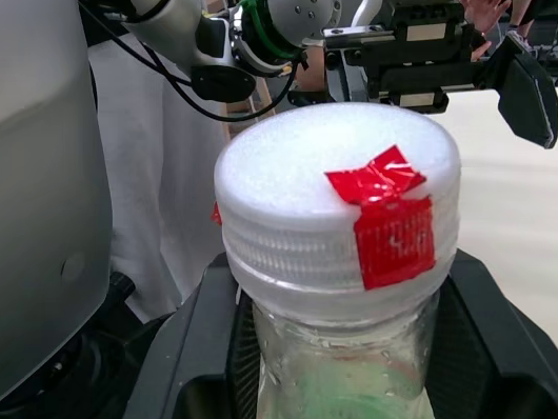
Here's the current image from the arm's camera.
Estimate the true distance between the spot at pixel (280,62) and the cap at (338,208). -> Just about 35.9 centimetres.
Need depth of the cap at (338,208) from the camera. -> Roughly 5.4 centimetres from the viewpoint.
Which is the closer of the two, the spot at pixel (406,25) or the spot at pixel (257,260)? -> The closer one is the spot at pixel (257,260).
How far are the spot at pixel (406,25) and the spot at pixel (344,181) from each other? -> Roughly 15.8 centimetres.
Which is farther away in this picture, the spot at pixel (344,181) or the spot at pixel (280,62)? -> The spot at pixel (280,62) is further.
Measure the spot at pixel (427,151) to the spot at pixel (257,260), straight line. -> 3.0 centimetres or so.
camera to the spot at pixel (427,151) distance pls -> 6.1 centimetres or so.
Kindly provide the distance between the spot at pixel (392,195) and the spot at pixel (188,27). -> Best guess: 36.8 centimetres.
